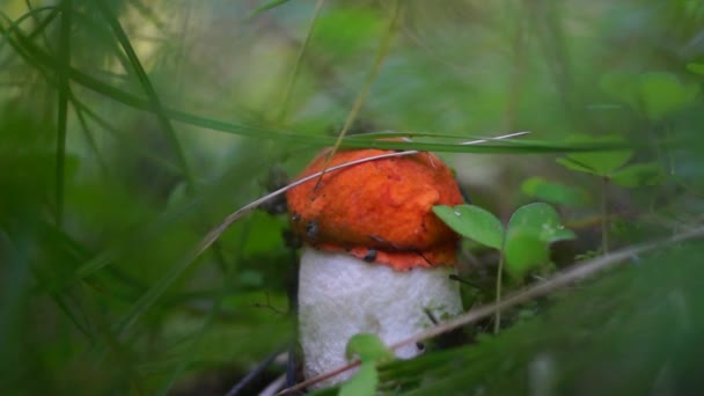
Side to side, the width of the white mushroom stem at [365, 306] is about 3.7 centimetres.
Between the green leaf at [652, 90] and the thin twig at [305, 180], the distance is 7.9 centimetres.
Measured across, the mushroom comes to 3.7 centimetres.
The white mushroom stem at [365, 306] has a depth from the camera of 22.5 centimetres.
